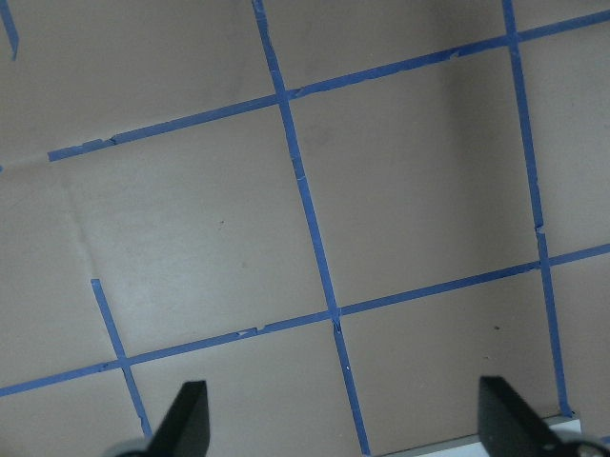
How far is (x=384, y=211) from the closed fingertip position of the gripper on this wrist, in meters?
0.331

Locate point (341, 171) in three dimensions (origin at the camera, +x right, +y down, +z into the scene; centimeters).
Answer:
(3.6, -6.0, 46.5)

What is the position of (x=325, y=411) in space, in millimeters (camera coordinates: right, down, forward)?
(22, 215, 520)

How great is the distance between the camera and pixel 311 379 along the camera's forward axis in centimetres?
51.2

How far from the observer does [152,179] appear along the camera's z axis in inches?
18.31

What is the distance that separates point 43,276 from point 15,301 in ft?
0.147

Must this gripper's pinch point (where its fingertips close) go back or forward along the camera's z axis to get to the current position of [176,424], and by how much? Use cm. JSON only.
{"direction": "back", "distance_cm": 4.3}

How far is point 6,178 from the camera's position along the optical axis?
46.3 centimetres

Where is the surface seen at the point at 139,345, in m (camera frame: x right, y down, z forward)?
(-0.189, 0.132, 0.501)

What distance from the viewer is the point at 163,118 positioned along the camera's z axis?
0.453 metres

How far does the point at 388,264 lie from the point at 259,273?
0.464 ft

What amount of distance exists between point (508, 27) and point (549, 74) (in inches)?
2.53

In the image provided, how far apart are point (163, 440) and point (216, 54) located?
40.4 cm

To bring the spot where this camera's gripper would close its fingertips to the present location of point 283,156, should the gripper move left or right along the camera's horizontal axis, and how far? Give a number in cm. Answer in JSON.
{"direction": "left", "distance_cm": 3.6}

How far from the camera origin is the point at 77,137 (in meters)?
0.456

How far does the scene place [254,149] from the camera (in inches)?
18.11

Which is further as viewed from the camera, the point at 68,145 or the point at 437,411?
the point at 437,411

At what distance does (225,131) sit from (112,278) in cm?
20.3

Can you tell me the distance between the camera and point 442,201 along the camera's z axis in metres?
0.473

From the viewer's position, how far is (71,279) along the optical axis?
0.485 meters

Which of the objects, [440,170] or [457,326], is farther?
[457,326]

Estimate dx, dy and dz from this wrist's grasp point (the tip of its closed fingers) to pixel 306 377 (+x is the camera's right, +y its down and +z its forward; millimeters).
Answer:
(-12, 114, 351)

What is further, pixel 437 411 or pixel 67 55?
pixel 437 411

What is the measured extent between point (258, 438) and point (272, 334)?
0.438 feet

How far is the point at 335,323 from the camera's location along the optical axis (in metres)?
0.499
